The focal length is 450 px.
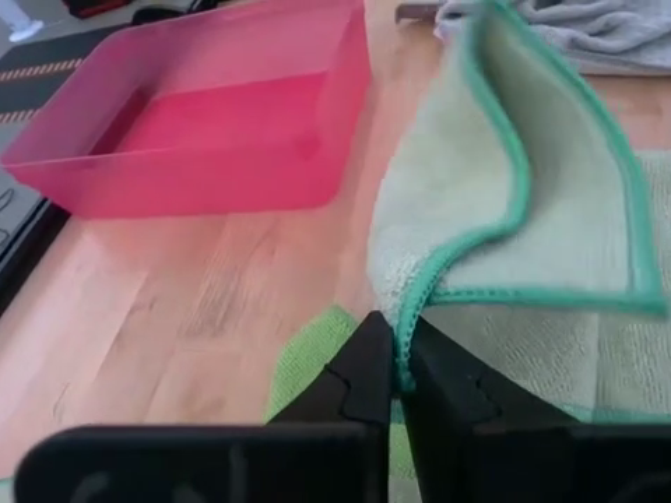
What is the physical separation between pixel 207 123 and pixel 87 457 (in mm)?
412

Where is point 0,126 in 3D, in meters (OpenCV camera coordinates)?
(-1.990, -0.743, 2.747)

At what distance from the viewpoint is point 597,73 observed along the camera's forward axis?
0.301m

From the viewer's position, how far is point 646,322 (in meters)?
0.196

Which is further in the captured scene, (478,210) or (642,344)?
(642,344)

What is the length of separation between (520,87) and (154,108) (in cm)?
41.0

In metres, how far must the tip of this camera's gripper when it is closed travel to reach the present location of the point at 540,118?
0.087

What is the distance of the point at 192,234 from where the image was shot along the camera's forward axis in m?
0.328

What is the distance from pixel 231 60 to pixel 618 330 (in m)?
0.387

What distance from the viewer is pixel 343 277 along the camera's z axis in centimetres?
26.4

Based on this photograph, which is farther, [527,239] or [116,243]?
[116,243]

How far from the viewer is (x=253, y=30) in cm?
40.1

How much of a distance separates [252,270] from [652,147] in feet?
0.818

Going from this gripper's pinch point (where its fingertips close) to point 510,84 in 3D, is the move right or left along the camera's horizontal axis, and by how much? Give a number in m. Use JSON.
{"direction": "right", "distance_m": 0.043}

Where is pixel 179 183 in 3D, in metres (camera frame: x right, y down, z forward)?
(-0.104, -0.045, 0.305)

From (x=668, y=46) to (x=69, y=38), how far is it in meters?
4.010

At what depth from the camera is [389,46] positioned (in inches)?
15.85

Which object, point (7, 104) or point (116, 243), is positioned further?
point (7, 104)

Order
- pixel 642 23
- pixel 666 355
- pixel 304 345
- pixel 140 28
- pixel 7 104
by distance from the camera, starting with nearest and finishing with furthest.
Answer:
pixel 666 355 → pixel 304 345 → pixel 642 23 → pixel 140 28 → pixel 7 104

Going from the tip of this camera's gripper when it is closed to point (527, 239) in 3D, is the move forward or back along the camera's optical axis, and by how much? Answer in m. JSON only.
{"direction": "forward", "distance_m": 0.020}

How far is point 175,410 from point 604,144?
0.762 feet

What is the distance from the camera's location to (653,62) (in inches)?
11.23

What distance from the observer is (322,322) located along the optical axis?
244 mm

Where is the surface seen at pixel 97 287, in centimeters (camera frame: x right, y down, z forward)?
(-16.8, 2.5, 32.3)

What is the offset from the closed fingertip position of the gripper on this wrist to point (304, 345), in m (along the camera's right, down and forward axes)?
(-0.031, 0.030, 0.131)

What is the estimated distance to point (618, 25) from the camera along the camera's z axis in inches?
11.99

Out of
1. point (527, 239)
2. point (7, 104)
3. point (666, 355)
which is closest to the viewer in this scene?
point (527, 239)
